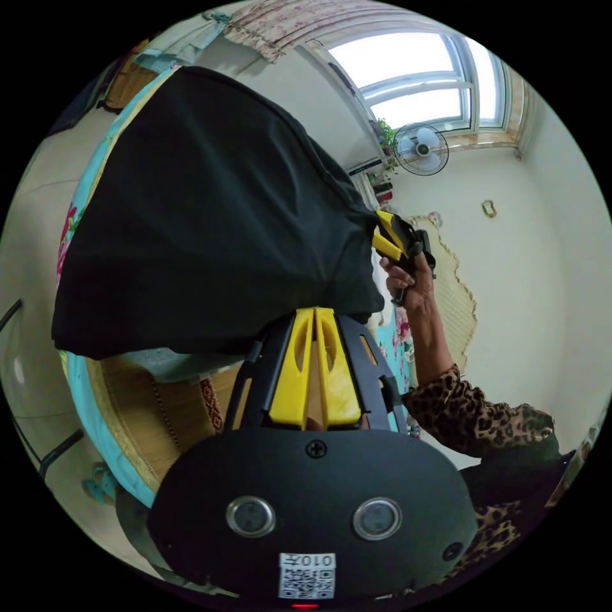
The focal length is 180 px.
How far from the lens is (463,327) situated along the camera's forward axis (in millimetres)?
1806

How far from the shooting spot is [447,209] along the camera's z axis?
1.82 m

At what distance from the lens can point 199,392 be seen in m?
0.21

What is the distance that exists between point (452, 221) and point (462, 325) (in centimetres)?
143.9

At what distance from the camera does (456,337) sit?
1.86m

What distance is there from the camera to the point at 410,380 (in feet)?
7.20

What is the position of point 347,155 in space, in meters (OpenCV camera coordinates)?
(0.491, -1.964, 1.693)

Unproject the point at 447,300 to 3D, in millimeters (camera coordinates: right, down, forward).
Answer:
(1800, -162, 1892)

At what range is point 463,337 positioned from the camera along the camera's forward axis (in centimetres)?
181.0

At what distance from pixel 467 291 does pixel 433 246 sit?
74.5 centimetres

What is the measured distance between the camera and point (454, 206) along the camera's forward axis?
1.75 metres

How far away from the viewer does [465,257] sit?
1.80 m

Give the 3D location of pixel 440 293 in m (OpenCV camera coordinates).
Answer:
(1.705, -0.253, 1.937)

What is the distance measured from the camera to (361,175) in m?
1.91
